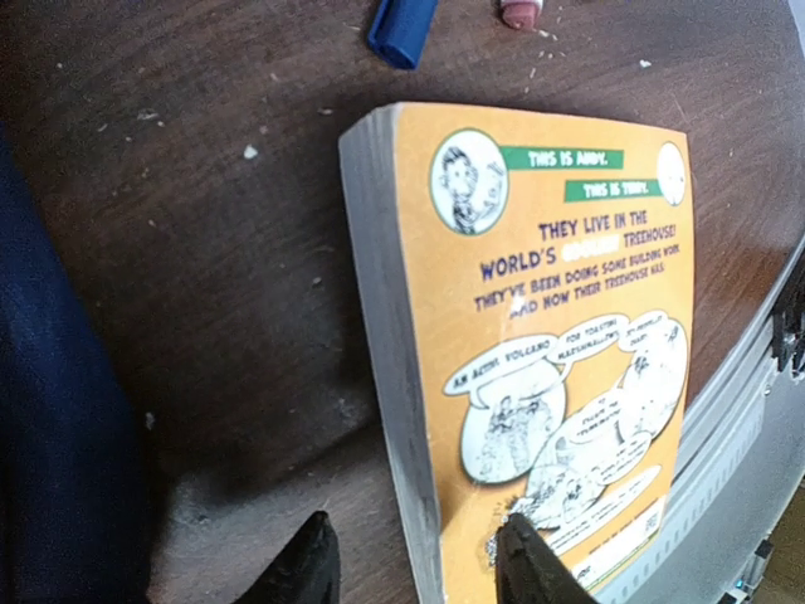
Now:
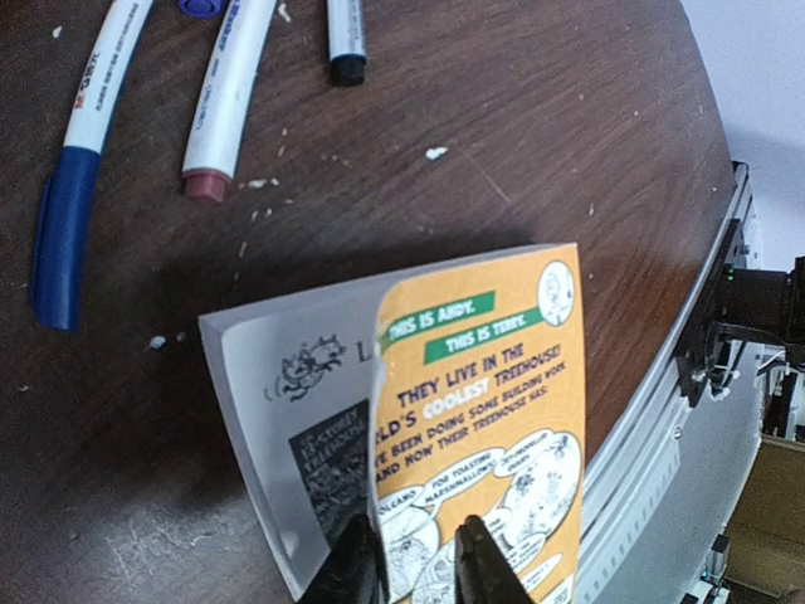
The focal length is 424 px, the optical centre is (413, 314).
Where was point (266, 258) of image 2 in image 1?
[545, 86]
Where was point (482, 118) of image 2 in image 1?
[670, 52]
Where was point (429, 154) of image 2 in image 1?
[641, 63]
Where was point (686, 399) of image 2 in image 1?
[775, 361]
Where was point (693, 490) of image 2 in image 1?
[761, 469]
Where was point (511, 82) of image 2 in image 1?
[686, 33]
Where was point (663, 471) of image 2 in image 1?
[749, 428]
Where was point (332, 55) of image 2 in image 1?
out of view
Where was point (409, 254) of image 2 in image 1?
hidden
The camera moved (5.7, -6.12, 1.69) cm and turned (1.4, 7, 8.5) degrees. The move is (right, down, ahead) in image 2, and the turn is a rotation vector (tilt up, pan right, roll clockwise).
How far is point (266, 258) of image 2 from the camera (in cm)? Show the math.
Match in image 1: (545, 86)
Lens distortion: too large to triangulate
Estimated depth ≈ 11.0 cm
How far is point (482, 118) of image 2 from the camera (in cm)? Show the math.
Match in image 1: (670, 52)
Lens distortion: too large to triangulate
Estimated depth ≈ 14.7 cm
